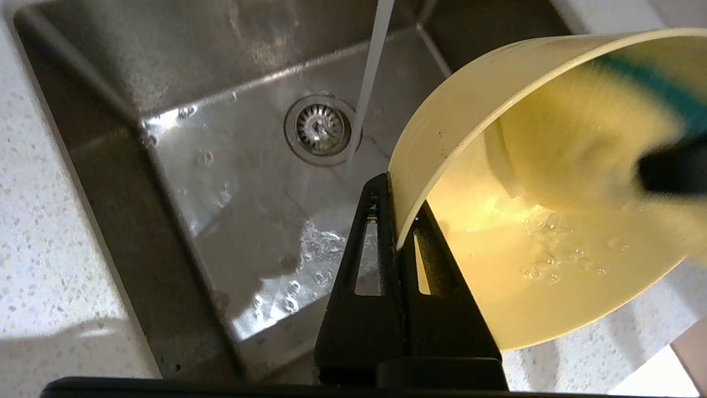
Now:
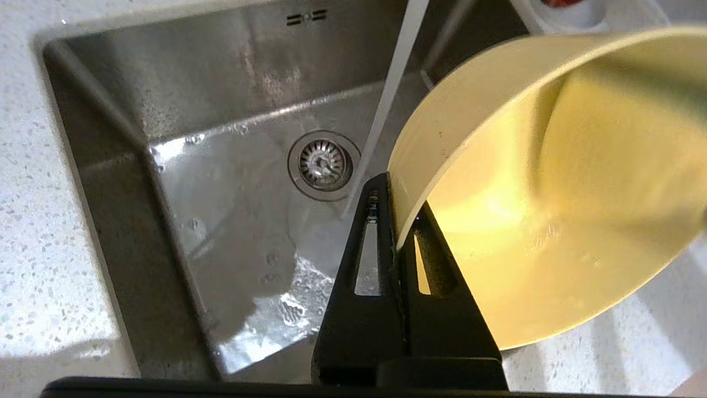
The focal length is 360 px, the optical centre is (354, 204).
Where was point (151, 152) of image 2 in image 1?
[144, 126]
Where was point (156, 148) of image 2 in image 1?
[148, 122]
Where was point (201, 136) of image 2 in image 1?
[194, 106]
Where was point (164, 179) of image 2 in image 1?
[160, 153]
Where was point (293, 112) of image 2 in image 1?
[286, 76]
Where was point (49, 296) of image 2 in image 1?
[47, 267]
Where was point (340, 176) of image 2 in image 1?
[339, 140]
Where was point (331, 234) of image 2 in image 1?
[333, 199]
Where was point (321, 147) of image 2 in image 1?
[318, 111]
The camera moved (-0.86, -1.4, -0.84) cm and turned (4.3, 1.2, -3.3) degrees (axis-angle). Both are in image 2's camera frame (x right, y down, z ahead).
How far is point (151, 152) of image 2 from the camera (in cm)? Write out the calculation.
In image 1: (144, 126)
Lens distortion: small
Corrected for the turn = (144, 126) rotated by (-4.3, -1.2, 3.3) degrees = (141, 141)
Parallax in y = 141 - 152 = -11 px
Pixels from centre = 141 - 204 = -63 px
Depth = (focal length * move down - pixels from centre * move ahead) / parallax = (360 * (-1.4) - (-63) * (-0.84)) / (-11) = (-504 - 52.92) / (-11) = -556.92 / (-11) = 50.6 cm
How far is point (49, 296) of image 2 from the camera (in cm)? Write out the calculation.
In image 1: (47, 267)
Lens distortion: small
Corrected for the turn = (47, 267) rotated by (-4.3, -1.2, 3.3) degrees = (25, 278)
Parallax in x = 25 - 49 = -24 px
Pixels from centre = 25 - 354 = -329 px
Depth = (focal length * move right - pixels from centre * move ahead) / parallax = (360 * (-0.86) - (-329) * (-0.84)) / (-24) = (-309.6 - 276.36) / (-24) = -585.96 / (-24) = 24.4 cm
